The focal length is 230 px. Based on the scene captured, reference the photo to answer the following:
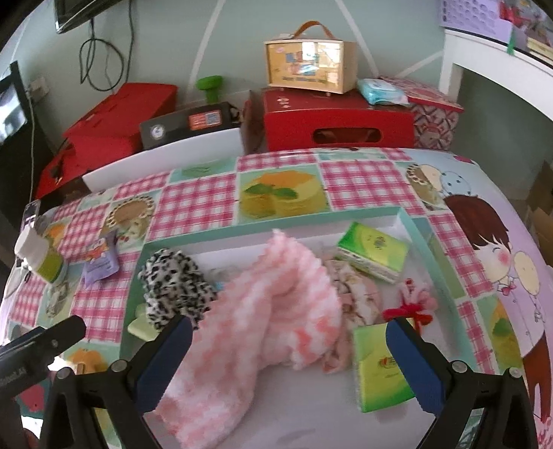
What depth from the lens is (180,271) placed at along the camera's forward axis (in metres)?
0.166

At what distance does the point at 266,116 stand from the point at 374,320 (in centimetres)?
39.3

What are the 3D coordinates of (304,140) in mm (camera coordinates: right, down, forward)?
(54, -167, 437)

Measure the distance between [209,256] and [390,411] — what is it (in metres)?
0.229

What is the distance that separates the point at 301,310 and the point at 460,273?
18.6 cm

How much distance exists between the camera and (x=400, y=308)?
15.8 cm

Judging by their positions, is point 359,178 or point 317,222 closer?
point 317,222

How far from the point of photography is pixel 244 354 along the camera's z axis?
0.135m

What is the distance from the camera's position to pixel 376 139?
440 mm

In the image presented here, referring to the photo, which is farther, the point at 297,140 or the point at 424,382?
the point at 297,140

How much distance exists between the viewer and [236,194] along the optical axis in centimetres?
31.1

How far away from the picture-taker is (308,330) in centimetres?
14.2

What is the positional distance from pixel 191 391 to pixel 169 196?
0.930ft

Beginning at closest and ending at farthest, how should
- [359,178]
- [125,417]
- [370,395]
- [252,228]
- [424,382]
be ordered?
1. [125,417]
2. [424,382]
3. [370,395]
4. [252,228]
5. [359,178]

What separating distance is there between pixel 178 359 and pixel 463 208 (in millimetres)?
362

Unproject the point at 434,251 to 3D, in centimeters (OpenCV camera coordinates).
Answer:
(17.9, 2.7, 21.8)

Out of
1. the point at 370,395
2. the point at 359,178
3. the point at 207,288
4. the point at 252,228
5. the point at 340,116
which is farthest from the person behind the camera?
the point at 340,116

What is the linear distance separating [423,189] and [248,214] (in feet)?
0.823

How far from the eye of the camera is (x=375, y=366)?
12.3cm

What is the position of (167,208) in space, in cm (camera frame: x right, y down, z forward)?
(-15.9, -2.7, 31.2)

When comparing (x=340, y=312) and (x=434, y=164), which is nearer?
(x=340, y=312)

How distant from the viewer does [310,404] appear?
0.135 metres

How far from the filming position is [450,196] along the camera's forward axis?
272 millimetres
